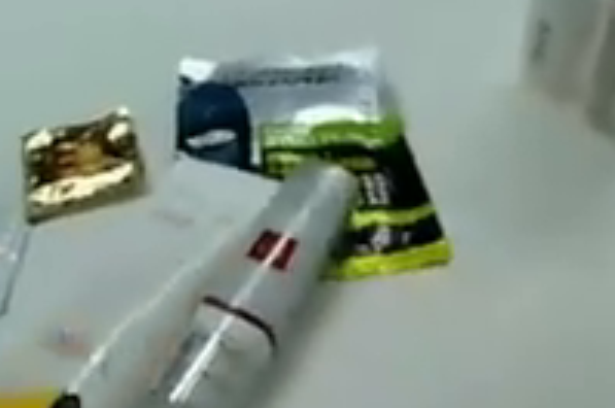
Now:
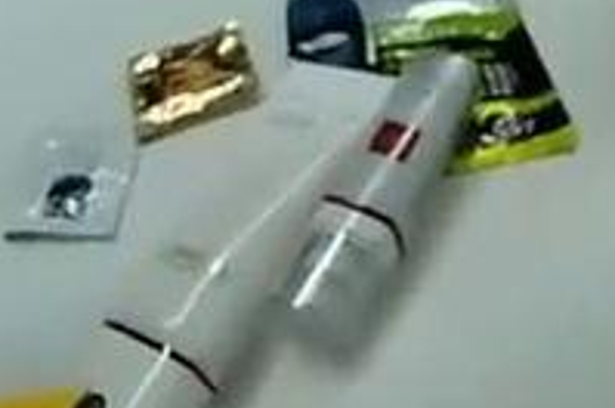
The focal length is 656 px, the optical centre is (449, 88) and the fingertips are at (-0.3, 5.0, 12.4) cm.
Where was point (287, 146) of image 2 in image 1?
[168, 244]
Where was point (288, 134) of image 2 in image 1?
[170, 232]
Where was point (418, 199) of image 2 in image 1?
[293, 304]
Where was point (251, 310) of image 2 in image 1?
[130, 402]
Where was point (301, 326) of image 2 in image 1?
out of view
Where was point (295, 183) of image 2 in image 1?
[173, 282]
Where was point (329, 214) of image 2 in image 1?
[206, 315]
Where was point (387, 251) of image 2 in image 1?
[262, 353]
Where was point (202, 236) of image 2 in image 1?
[84, 325]
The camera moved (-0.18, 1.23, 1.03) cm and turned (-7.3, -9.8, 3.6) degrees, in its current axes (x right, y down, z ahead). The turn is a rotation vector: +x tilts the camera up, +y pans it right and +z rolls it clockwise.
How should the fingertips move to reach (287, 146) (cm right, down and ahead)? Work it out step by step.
Same point in image 1: (168, 244)
Lens distortion: too large to triangulate
Estimated depth ≈ 24.9 cm
Right of the camera ≈ -6.3 cm
Down from the camera ≈ 2.3 cm
Offset = (right, down, depth) - fingertips = (-6.3, 2.3, 24.9) - (-0.3, 5.0, 12.4) = (-6.0, -2.7, 12.5) cm
Between the fingers? no
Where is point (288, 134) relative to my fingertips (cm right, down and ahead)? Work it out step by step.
Same point in image 1: (170, 232)
Lens distortion: too large to triangulate
Estimated depth ≈ 25.9 cm
Right of the camera ≈ -6.5 cm
Down from the camera ≈ 1.9 cm
Offset = (right, down, depth) - fingertips = (-6.5, 1.9, 25.9) - (-0.3, 5.0, 12.4) = (-6.2, -3.1, 13.5) cm
Between the fingers? no
